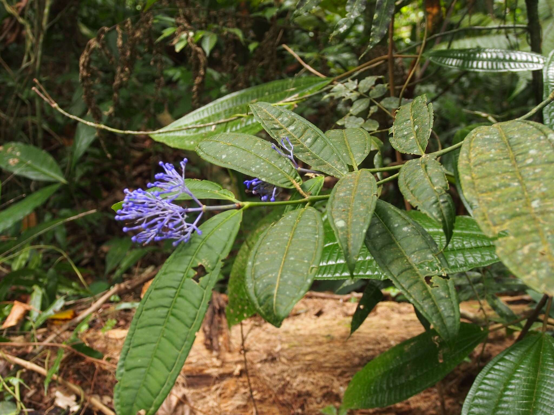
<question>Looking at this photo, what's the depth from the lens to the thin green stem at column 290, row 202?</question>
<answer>~339 millimeters</answer>
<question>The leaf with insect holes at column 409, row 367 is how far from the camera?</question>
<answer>~477 millimeters</answer>
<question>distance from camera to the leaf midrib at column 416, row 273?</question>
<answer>~302 millimeters</answer>
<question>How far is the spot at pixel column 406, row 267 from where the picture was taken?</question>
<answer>~306 millimeters</answer>
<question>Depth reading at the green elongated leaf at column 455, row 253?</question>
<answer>~421 millimeters</answer>
